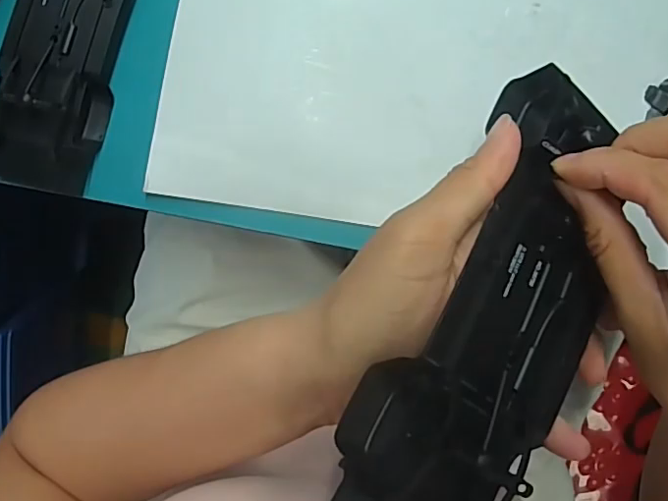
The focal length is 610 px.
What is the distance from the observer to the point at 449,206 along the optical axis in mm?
190

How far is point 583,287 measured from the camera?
21.8cm

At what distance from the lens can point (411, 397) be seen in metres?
0.19

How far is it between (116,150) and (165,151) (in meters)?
0.03

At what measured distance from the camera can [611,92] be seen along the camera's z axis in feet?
1.04

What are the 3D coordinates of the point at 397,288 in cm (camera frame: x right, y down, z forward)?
(2.0, 1.2, 18.6)

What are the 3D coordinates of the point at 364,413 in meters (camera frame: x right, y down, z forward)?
(0.010, 0.053, 0.193)

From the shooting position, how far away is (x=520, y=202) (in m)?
0.20

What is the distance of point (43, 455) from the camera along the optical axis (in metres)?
0.26

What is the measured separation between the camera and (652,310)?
18.7 cm

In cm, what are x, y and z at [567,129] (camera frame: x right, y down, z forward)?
(8.7, -4.6, 21.3)

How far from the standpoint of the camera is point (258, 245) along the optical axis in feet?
1.30

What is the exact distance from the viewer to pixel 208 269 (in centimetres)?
41.0
